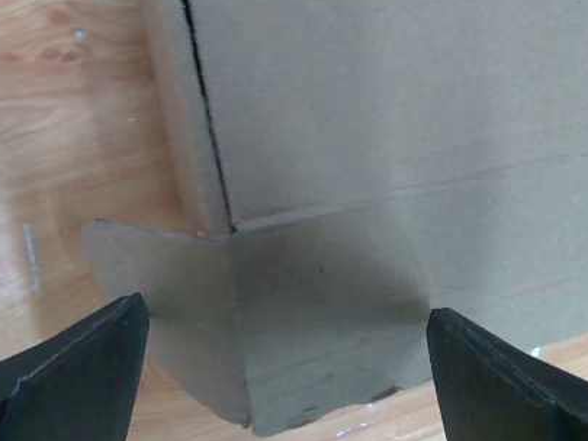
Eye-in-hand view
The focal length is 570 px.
Question: Estimate the distance between the camera and the spot at (308, 390). I need it in centimetres. Roughly is fine.
Answer: 14 cm.

Question: Would you say the spot at (138, 282) sits under 29 cm away from the camera? Yes or no?
Answer: Yes.

Question: Depth to the spot at (317, 370), please. I need it in centimetres. Roughly is fine.
Answer: 14 cm.

Question: In this picture, how far from the camera is the spot at (73, 208), in centimetres? Roughly is fine.
Answer: 18 cm.

Question: Please estimate how far the spot at (317, 370) lies from the spot at (138, 282). I need it in centimetres. Roughly is fine.
Answer: 6 cm.

Question: Identify whichever of the spot at (225, 250) and the spot at (565, 411) lies farther from the camera.
Answer: The spot at (225, 250).

Question: How far away from the viewer does the spot at (350, 380) sit, in centimetres? Roughly is fine.
Answer: 15 cm.

